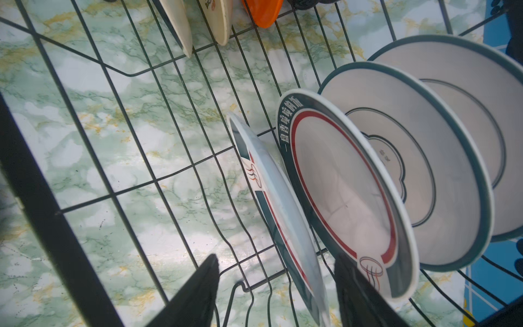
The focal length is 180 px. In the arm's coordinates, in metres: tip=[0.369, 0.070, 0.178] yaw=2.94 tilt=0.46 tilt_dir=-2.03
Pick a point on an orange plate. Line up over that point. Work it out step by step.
Orange plate: at (262, 12)
Spot straight below the gripper: (257, 196)
Gap right in the picture ~ 0.001 m
Gap up in the picture ~ 0.200 m
Picture right, in the arm's axes = (cos(yaw), sin(yaw)) = (cos(2.94), sin(2.94)) = (-0.980, 0.200)
Picture up, in the arm's axes = (-sin(yaw), cos(yaw)) = (-0.200, -0.980)
Move = gap right * picture right + gap up * picture up = 0.001 * (-0.980, 0.200) + 0.200 * (-0.200, -0.980) = (-0.041, -0.196) m
Goal = tip + move = (0.369, 0.070) + (-0.041, -0.196) = (0.328, -0.126) m
Distance to move = sqrt((-0.041)**2 + (-0.196)**2) = 0.200 m
Lined up before moving (within 0.02 m)? 0.200 >= 0.02, so no
